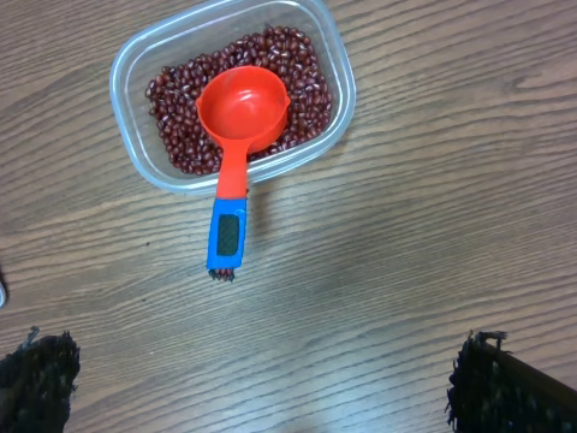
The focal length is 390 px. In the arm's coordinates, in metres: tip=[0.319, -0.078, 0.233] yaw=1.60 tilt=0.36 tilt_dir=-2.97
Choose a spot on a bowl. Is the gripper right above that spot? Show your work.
Bowl: pixel (202, 29)
Spot straight below the gripper: (286, 235)
Offset right in the image ≈ -0.058 m
Offset up in the image ≈ 0.149 m
Image right, in the arm's axes = (cos(yaw), sin(yaw)) = (cos(1.60), sin(1.60)) = (-0.029, 1.000)
Image up, in the arm's axes = (-sin(yaw), cos(yaw)) = (-1.000, -0.029)
Move = offset right × image right + offset up × image up = -0.058 × (-0.029, 1.000) + 0.149 × (-1.000, -0.029) = (-0.147, -0.062) m
Target = tip + move = (0.319, -0.078) + (-0.147, -0.062) = (0.172, -0.140) m
Distance to move = √((-0.147)² + (-0.062)²) = 0.160 m
Lined up (within 0.02 m)? 0.160 ≥ 0.02, so no
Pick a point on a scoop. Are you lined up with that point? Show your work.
Scoop: pixel (244, 101)
Spot straight below the gripper: (286, 235)
Offset right in the image ≈ -0.032 m
Offset up in the image ≈ 0.106 m
Image right, in the arm's axes = (cos(yaw), sin(yaw)) = (cos(1.60), sin(1.60)) = (-0.029, 1.000)
Image up, in the arm's axes = (-sin(yaw), cos(yaw)) = (-1.000, -0.029)
Move = offset right × image right + offset up × image up = -0.032 × (-0.029, 1.000) + 0.106 × (-1.000, -0.029) = (-0.105, -0.035) m
Target = tip + move = (0.319, -0.078) + (-0.105, -0.035) = (0.214, -0.113) m
Distance to move = √((-0.105)² + (-0.035)²) = 0.111 m
Lined up (within 0.02 m)? 0.111 ≥ 0.02, so no
